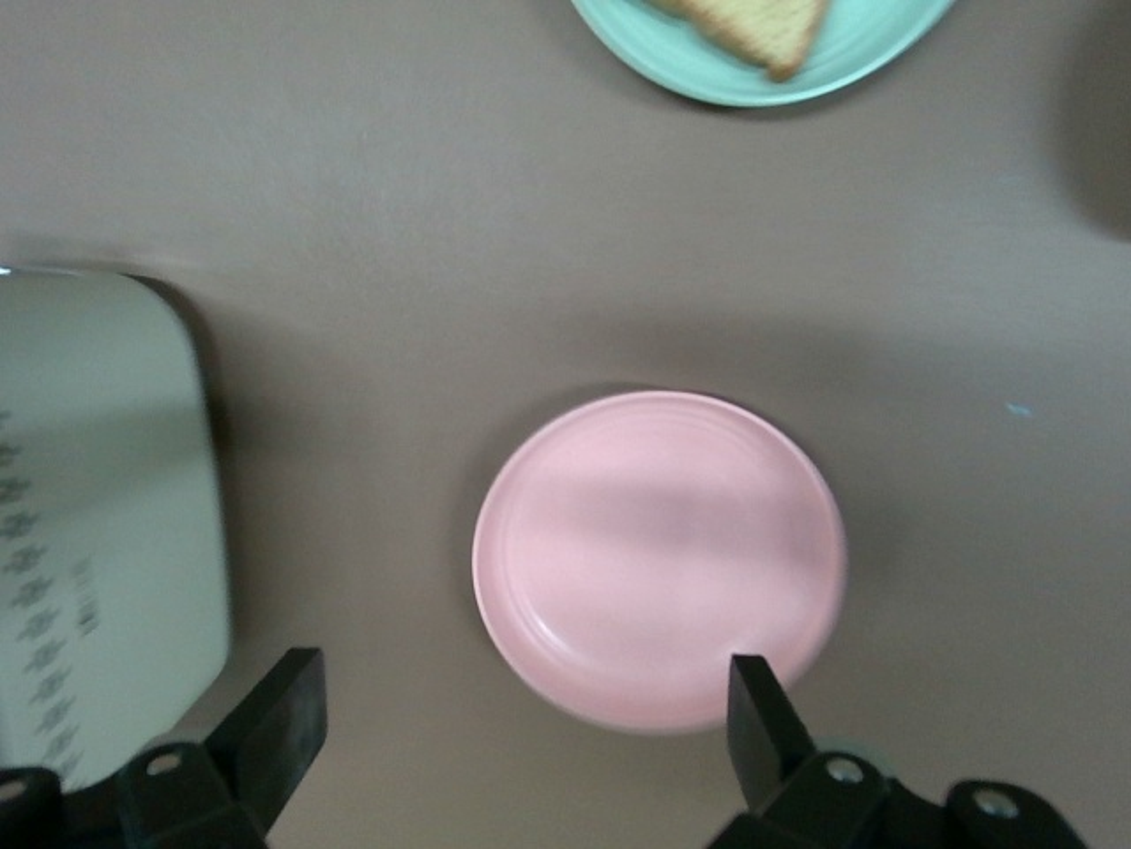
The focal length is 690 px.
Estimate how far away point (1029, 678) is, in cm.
39.8
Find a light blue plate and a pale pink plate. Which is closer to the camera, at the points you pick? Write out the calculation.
Light blue plate: pixel (866, 34), depth: about 31.1 cm
Pale pink plate: pixel (661, 538), depth: about 38.8 cm
Depths: 31.1 < 38.8
Closer: light blue plate
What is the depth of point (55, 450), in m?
0.263
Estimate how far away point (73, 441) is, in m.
0.273
